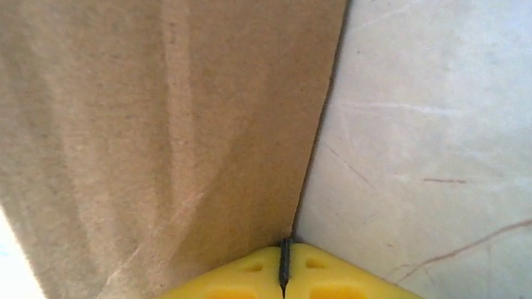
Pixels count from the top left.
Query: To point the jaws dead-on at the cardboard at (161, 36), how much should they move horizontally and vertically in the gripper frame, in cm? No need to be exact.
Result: Left 2 cm, up 6 cm.
